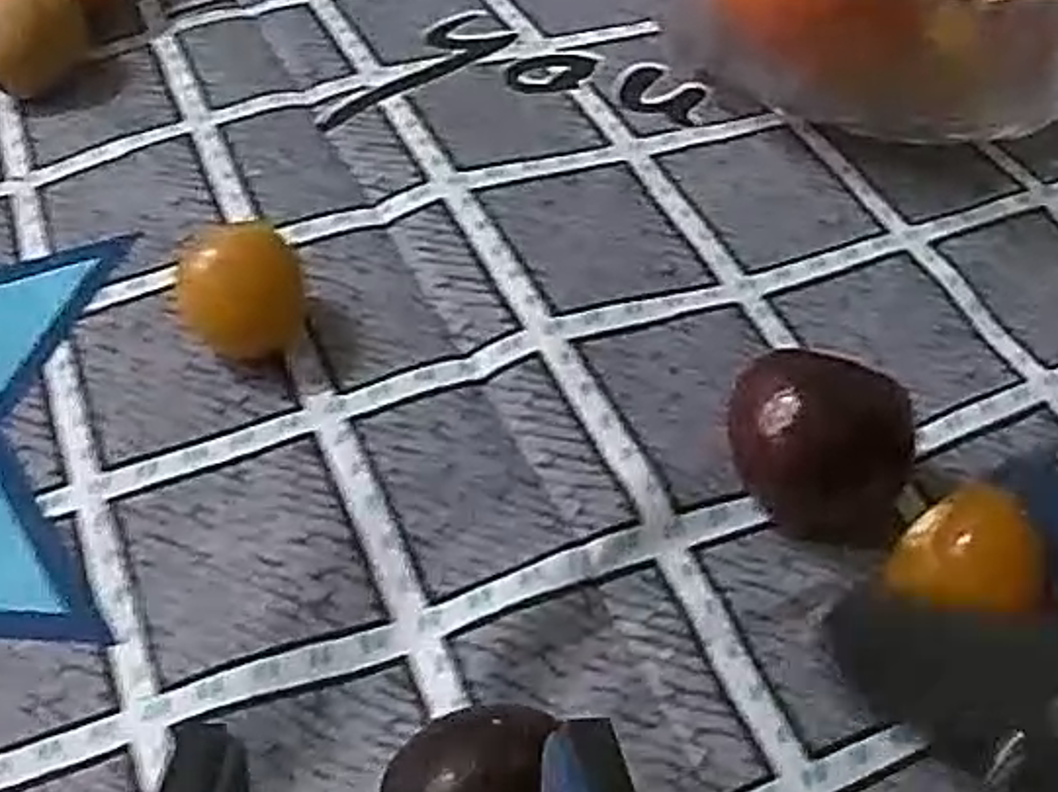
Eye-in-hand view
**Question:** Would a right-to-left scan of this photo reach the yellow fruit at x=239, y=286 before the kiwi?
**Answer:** Yes

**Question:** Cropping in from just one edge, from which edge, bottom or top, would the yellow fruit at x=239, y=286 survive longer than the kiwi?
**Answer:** Top

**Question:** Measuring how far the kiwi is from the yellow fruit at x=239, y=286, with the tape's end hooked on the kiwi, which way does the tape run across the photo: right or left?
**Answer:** Right

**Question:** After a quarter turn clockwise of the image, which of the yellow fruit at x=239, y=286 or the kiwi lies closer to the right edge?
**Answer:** The kiwi

